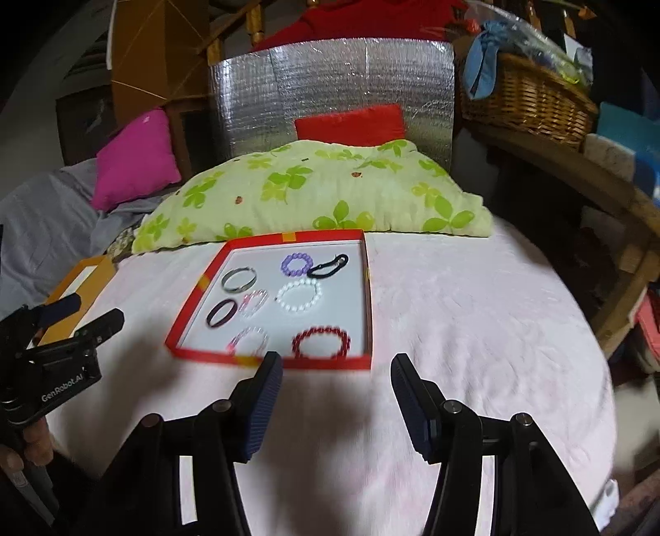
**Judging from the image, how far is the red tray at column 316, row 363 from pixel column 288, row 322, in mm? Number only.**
86

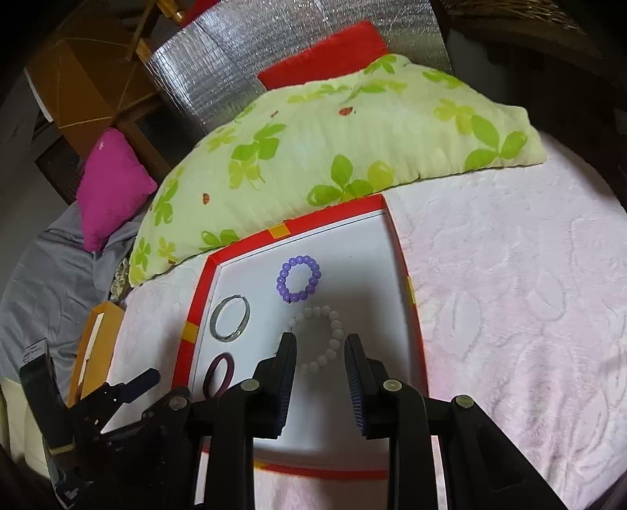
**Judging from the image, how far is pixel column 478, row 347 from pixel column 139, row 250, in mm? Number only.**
651

